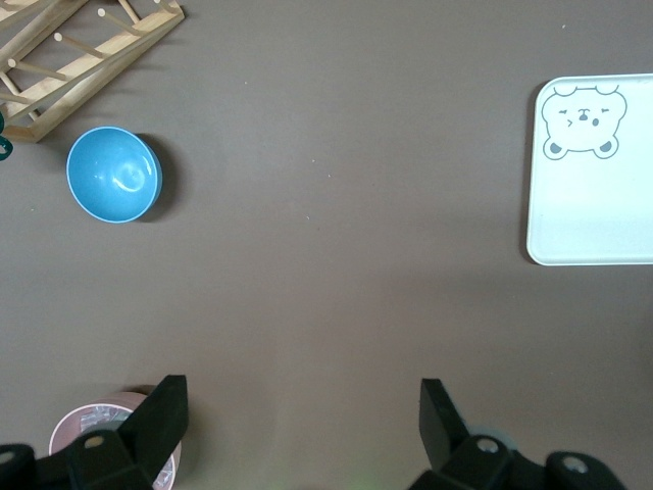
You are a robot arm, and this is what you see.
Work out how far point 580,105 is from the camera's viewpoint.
~0.555 meters
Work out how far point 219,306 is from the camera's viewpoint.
~0.639 meters
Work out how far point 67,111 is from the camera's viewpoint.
~0.584 meters
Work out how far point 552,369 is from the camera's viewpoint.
~0.627 meters
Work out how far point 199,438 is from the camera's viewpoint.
~0.685 meters
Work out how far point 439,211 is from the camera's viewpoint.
~0.594 meters
